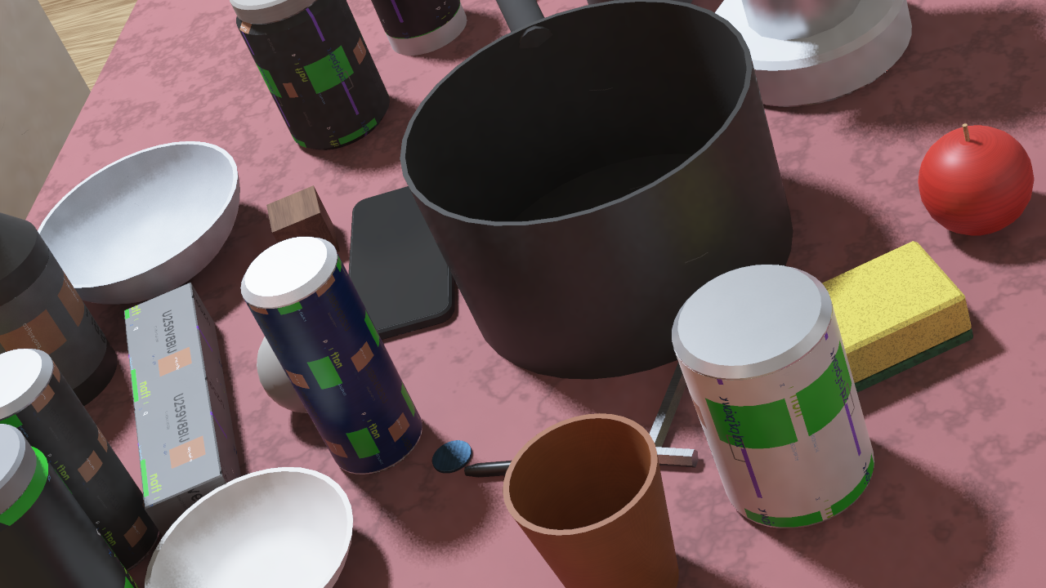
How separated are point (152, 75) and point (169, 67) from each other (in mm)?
15

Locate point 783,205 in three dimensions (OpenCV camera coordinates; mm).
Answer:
(145, -49, 968)

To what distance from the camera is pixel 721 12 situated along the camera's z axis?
1120 mm

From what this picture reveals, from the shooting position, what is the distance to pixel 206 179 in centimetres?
119.1

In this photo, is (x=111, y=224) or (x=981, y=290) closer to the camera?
(x=981, y=290)

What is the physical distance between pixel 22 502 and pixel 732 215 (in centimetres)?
38.4

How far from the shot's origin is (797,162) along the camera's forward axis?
1.036m

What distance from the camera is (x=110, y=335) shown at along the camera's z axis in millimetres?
1129

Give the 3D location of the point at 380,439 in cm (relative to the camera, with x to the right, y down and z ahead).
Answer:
(-7.6, 7.8, 93.1)

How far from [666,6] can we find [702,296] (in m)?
0.256

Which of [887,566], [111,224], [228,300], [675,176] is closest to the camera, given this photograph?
[887,566]

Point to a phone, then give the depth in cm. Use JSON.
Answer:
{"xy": [398, 265], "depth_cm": 107.2}

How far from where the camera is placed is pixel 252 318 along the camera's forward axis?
43.04 inches

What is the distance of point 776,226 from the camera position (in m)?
0.954

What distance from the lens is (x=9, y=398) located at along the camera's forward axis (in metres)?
0.875

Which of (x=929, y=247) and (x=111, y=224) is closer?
(x=929, y=247)

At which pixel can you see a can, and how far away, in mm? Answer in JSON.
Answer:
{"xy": [75, 451], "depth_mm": 901}

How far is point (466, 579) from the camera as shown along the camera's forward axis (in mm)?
870

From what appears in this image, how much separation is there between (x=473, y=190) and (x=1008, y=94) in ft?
1.053
